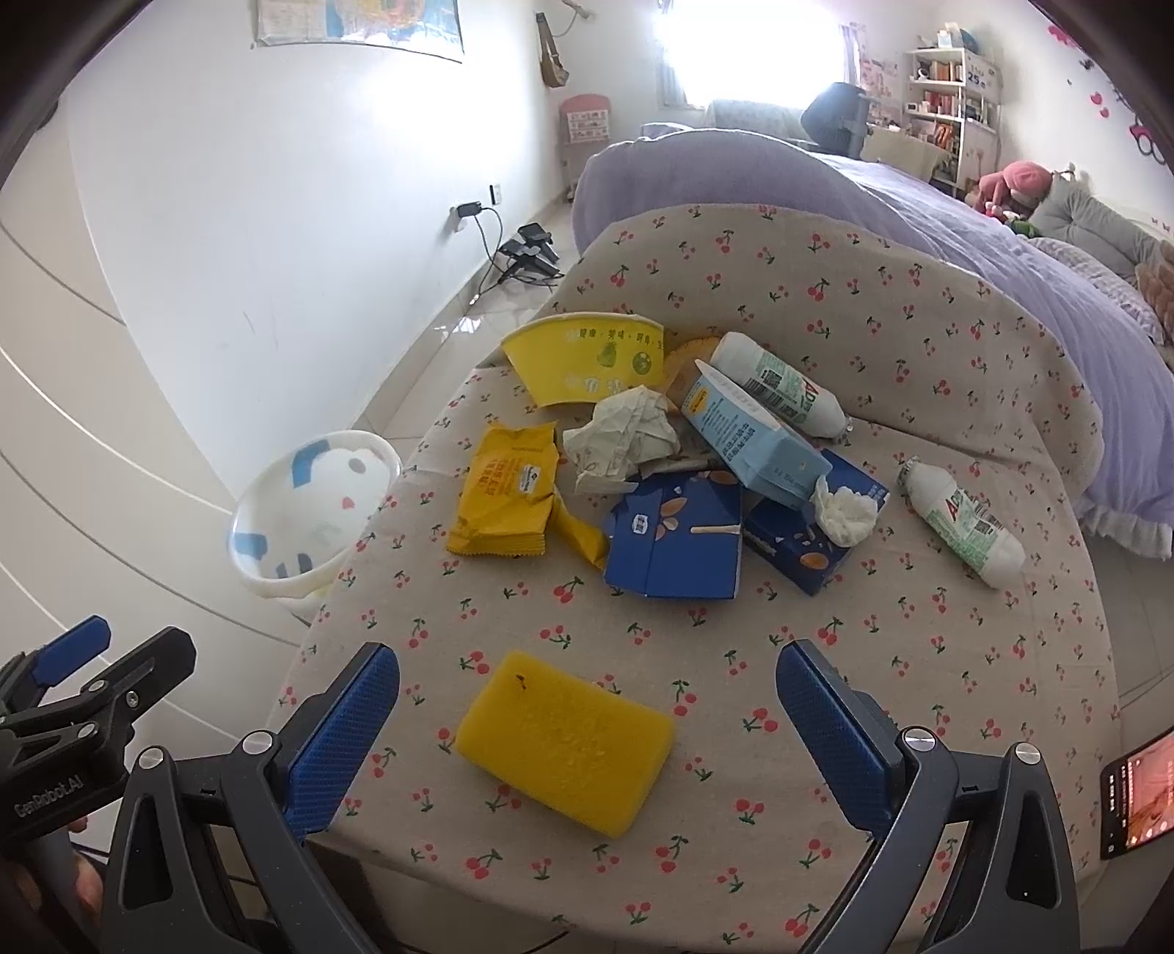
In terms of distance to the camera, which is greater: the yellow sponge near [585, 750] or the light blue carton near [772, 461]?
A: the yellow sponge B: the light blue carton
B
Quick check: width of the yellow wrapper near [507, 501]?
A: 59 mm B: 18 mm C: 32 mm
A
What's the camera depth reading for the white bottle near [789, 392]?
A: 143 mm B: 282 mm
B
